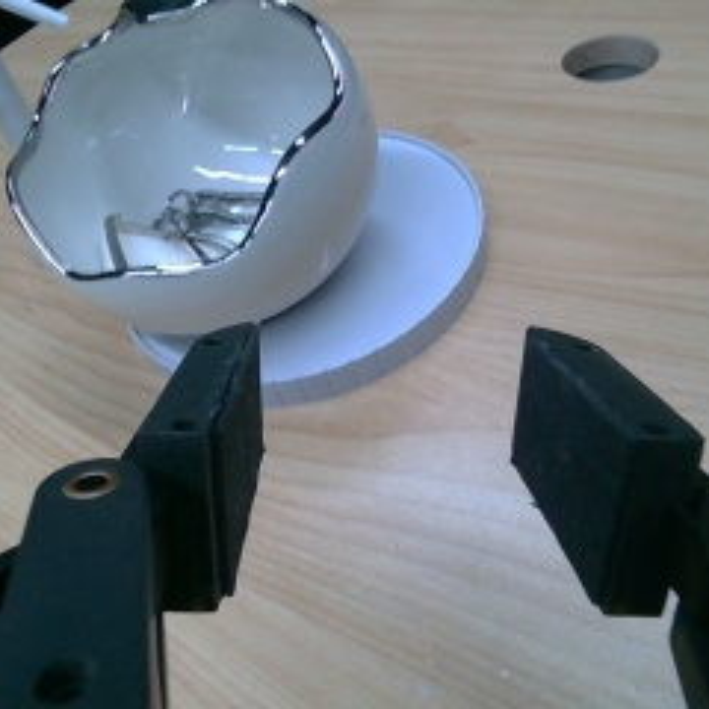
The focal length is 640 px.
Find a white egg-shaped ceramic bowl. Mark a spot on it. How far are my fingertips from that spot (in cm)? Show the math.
Where the fingertips would meet: pixel (389, 391), depth ≈ 11.2 cm
White egg-shaped ceramic bowl: pixel (190, 175), depth ≈ 29.0 cm
Forward = object depth − fingertip depth = 29.0 − 11.2 = 17.8 cm
Right of the fingertips ≈ -7.6 cm
Down from the fingertips ≈ -8.7 cm
Straight-line distance = √(forward² + right² + down²) = √(17.8² + (-7.6)² + (-8.7)²) = 21.2 cm
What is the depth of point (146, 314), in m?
0.222
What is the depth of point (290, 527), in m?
0.216
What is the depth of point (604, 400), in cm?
8.0
